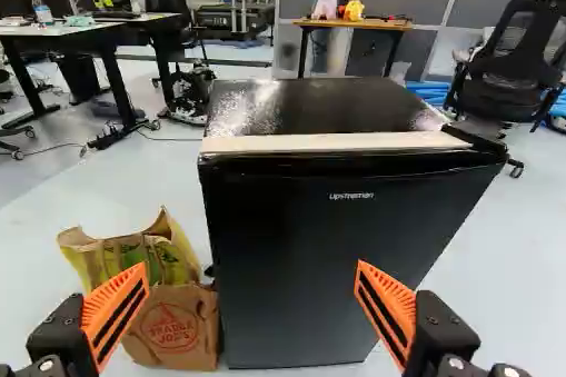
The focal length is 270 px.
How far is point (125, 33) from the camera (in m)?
1.666
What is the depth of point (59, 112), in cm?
265.1
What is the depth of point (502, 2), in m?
2.195
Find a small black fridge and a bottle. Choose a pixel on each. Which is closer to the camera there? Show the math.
Small black fridge: pixel (325, 175), depth ~ 38.4 cm
Bottle: pixel (43, 16), depth ~ 161.6 cm
Depths: 38.4 < 161.6
Closer to the camera: small black fridge
